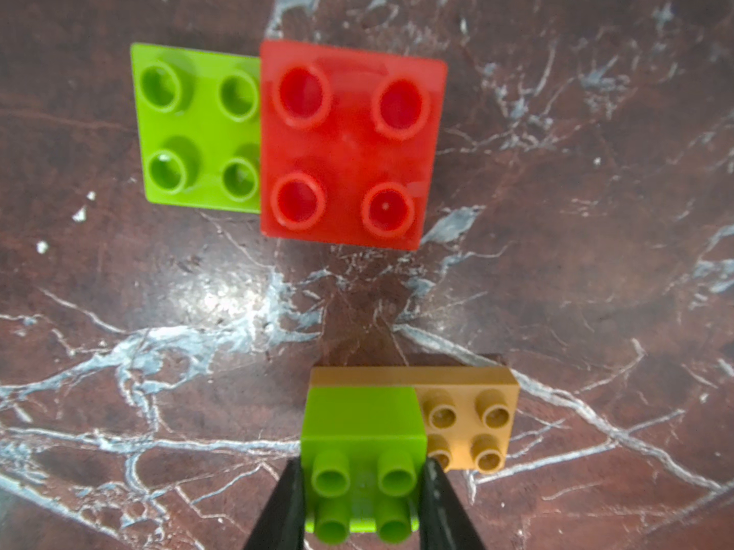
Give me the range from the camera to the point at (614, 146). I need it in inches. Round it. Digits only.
4
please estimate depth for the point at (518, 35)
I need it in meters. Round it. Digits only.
0.08
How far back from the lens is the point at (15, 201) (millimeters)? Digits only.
90
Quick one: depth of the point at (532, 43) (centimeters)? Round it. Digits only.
8
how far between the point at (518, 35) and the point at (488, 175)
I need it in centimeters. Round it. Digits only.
3
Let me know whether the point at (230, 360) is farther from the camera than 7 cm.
Yes
